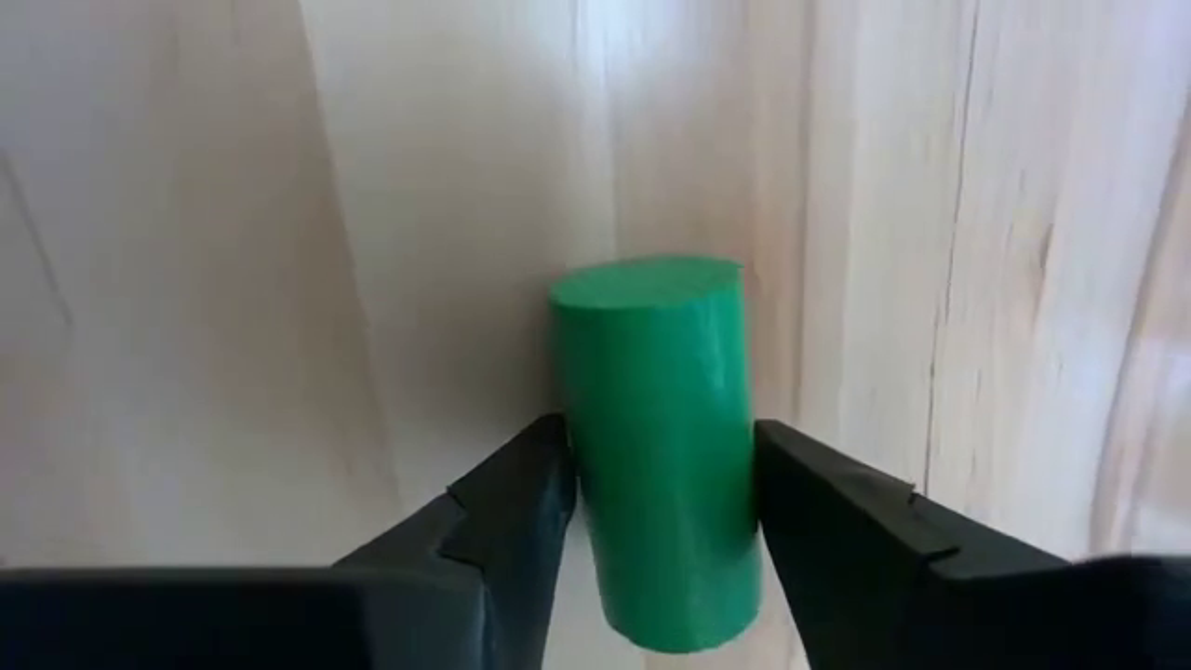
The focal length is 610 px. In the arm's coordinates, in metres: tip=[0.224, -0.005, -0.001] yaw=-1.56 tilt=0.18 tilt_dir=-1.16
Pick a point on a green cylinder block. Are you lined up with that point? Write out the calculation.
Green cylinder block: pixel (655, 447)
Where the gripper would land: (667, 442)
Error right in the image ≈ -0.006 m
Error up in the image ≈ 0.008 m
Image right, in the arm's axes = (cos(yaw), sin(yaw)) = (cos(-1.56), sin(-1.56)) = (0.011, -1.000)
Image up, in the arm's axes = (-sin(yaw), cos(yaw)) = (1.000, 0.011)
Move = error right · image right + error up · image up = -0.006 · (0.011, -1.000) + 0.008 · (1.000, 0.011) = (0.008, 0.006) m
Goal = tip + move = (0.224, -0.005) + (0.008, 0.006) = (0.232, 0.001) m
Length of the move = √(0.008² + 0.006²) = 0.010 m
Lined up (within 0.02 m)? 0.010 < 0.02, so yes
